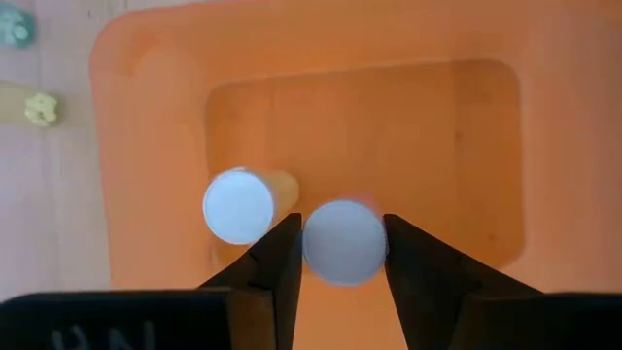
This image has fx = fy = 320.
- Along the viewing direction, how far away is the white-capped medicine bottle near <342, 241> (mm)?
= 93
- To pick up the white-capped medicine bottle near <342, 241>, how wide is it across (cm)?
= 2.5
